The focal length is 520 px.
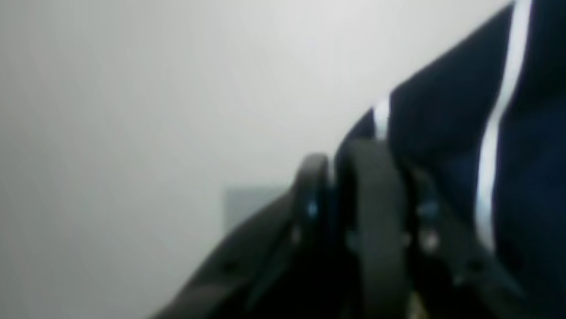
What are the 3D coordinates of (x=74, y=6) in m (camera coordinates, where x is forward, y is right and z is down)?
(0.174, -0.062, -0.046)

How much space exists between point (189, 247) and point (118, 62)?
60 mm

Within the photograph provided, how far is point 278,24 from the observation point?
14.6cm

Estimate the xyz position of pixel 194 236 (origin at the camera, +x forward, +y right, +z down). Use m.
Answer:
(0.158, -0.026, 0.023)

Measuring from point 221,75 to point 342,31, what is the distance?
0.04 m

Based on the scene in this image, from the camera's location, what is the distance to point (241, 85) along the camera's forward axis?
0.496 feet

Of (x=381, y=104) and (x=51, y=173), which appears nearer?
(x=381, y=104)

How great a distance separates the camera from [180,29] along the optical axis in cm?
15.8

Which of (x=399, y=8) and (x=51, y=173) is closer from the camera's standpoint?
(x=399, y=8)

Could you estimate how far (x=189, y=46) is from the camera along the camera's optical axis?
15.8cm

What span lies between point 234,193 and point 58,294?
77 mm

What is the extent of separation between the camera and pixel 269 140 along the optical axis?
14.8cm

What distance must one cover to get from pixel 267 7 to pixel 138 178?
65mm

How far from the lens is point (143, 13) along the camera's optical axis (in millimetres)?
163

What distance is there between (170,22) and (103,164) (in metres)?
0.05

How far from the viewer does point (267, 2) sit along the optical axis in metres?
0.15

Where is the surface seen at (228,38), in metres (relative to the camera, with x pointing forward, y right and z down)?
(0.152, -0.014, -0.033)

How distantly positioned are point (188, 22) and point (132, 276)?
0.262 ft

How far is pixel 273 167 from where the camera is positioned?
147 millimetres

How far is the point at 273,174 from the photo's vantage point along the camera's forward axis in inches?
5.81
